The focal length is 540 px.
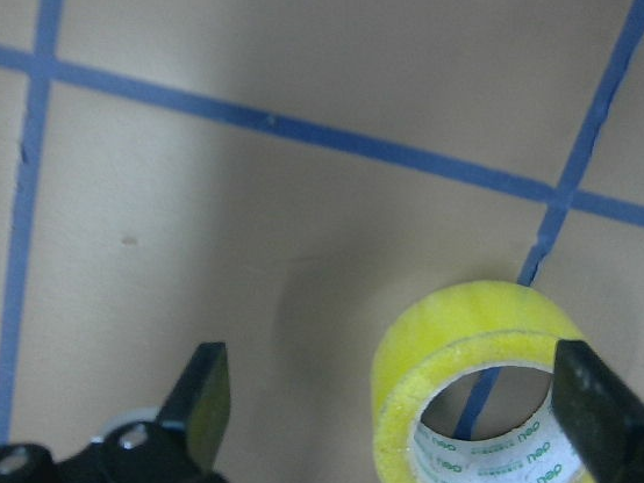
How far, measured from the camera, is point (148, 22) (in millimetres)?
230

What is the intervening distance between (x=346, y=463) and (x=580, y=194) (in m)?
0.187

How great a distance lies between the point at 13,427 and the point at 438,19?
0.300 meters

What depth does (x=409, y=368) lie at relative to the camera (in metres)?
0.228

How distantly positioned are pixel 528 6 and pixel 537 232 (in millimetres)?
101

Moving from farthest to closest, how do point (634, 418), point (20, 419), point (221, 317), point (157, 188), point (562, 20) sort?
1. point (20, 419)
2. point (221, 317)
3. point (157, 188)
4. point (562, 20)
5. point (634, 418)

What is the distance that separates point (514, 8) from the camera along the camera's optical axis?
0.220 metres

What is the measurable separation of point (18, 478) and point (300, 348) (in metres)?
0.190

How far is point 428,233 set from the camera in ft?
0.836

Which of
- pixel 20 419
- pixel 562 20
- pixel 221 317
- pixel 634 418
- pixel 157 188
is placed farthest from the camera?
pixel 20 419

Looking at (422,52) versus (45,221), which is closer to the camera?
(422,52)

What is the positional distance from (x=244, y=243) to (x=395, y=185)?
7.6 centimetres

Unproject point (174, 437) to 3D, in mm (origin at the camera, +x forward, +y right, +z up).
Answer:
(112, -29, -39)

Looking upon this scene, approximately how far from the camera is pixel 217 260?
0.264 metres

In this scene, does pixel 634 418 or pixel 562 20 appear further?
pixel 562 20

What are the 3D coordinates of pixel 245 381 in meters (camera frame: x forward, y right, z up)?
(0.286, -0.039, -0.073)

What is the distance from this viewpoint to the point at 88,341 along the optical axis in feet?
0.927

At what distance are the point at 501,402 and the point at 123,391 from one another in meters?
0.199

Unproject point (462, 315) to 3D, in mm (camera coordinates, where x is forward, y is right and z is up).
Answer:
(237, 61, -32)

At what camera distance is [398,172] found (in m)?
0.246

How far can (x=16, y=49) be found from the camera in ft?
0.777

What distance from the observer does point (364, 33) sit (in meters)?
0.227

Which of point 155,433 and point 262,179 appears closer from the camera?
point 155,433
